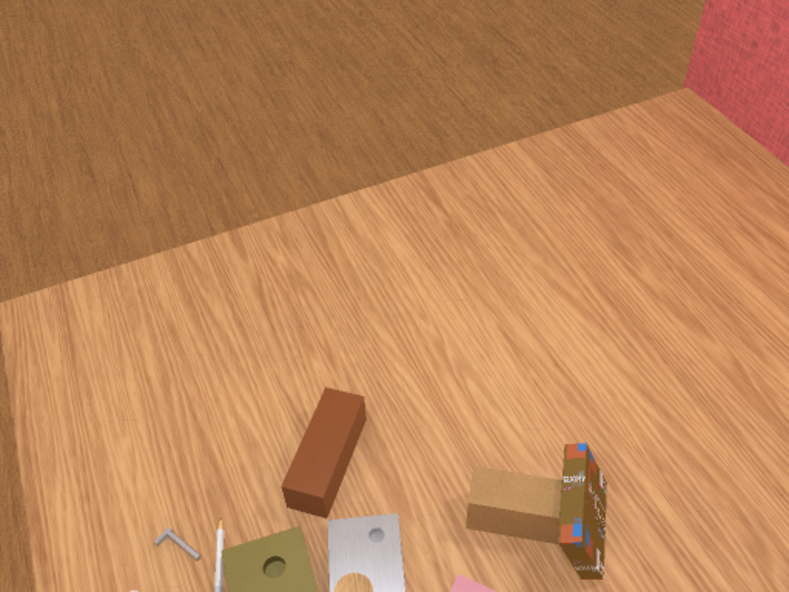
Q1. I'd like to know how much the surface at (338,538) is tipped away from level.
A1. 0°

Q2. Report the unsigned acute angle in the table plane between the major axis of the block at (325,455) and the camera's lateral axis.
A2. 73°

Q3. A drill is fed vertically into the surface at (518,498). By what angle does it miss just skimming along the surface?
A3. 90°

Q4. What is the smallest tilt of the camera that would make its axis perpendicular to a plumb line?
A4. 48°

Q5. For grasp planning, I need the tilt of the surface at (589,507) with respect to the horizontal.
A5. 65°

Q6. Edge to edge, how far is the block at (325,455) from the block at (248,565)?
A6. 2.5 centimetres

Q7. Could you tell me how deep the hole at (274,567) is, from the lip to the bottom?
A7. 1.2 centimetres

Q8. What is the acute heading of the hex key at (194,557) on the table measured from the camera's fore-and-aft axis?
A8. 50°

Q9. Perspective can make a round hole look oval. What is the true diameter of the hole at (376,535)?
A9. 1.7 centimetres

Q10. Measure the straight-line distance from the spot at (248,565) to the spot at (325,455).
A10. 13.5 centimetres

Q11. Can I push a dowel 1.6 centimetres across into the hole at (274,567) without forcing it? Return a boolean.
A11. true

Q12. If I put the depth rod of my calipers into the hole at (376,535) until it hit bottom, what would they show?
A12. 1.0 centimetres

